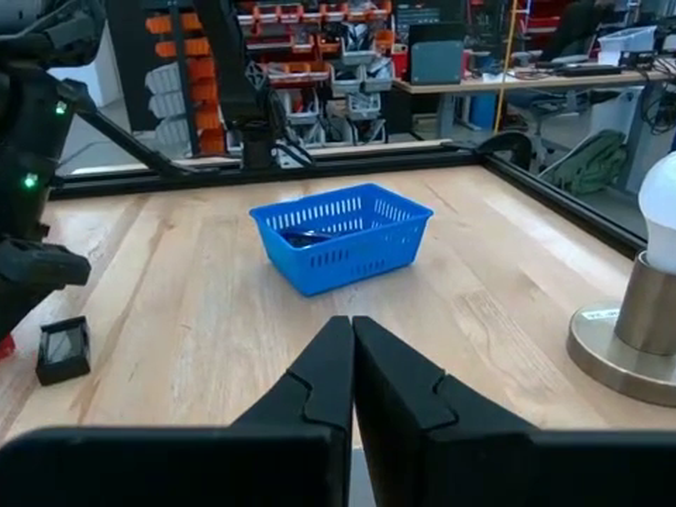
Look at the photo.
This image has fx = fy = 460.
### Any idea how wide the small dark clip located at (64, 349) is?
about 40 mm

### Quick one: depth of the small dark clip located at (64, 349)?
about 345 mm

